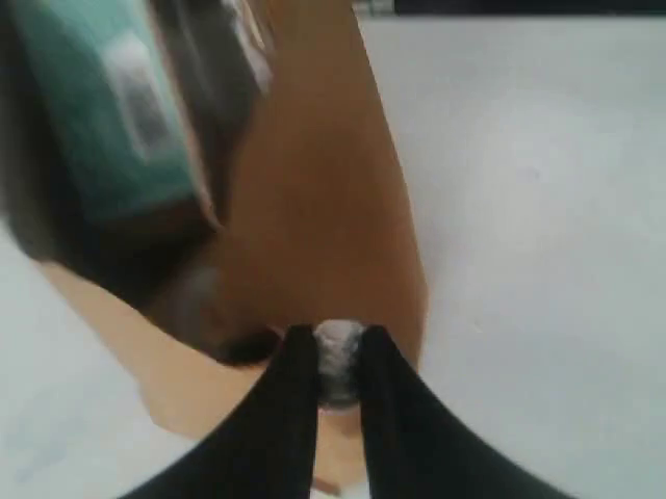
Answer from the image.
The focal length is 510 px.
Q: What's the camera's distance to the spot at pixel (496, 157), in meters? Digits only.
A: 0.482
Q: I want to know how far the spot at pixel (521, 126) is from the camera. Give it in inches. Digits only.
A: 19.5
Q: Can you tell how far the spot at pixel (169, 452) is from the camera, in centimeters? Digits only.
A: 38.9
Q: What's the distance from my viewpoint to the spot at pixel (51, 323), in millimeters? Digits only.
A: 500
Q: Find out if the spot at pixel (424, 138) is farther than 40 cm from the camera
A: Yes
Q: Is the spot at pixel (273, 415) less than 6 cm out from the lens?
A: No
